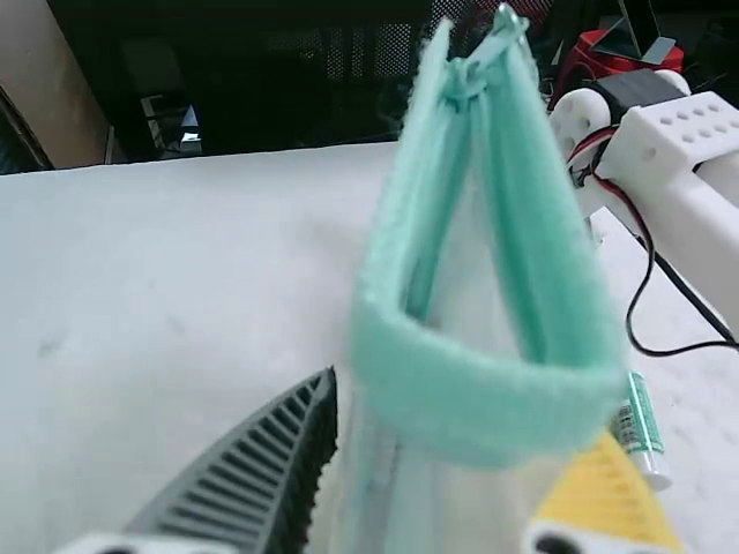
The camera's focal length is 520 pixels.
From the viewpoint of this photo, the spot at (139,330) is 0.328 m away.
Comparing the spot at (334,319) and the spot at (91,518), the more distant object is the spot at (334,319).
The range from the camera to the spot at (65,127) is 1.039 m.
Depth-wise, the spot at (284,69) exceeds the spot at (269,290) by 0.224 m.
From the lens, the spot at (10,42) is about 0.894 m away.
